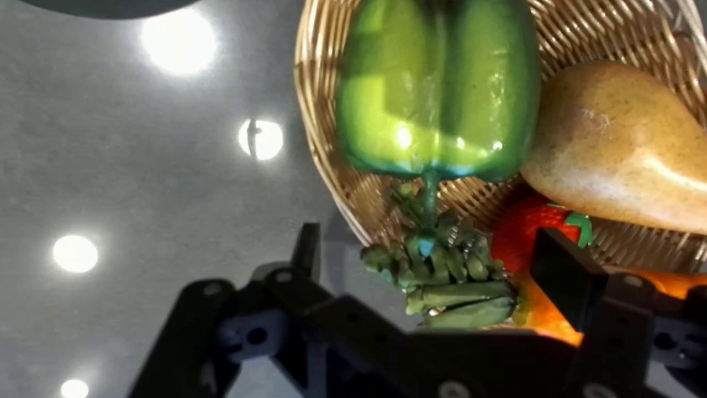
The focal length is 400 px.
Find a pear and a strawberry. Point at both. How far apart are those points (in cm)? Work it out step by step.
Pear: pixel (617, 162), depth ≈ 15.5 cm
Strawberry: pixel (533, 213), depth ≈ 20.0 cm
Gap across the image ≈ 2.4 cm
Depth gap = 20.0 − 15.5 = 4.5 cm
Distance = √(gap across the image² + depth gap²) = √(2.4² + 4.5²) = 5.1 cm
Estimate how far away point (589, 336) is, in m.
0.09
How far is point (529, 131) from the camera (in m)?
0.15
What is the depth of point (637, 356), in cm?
8.0
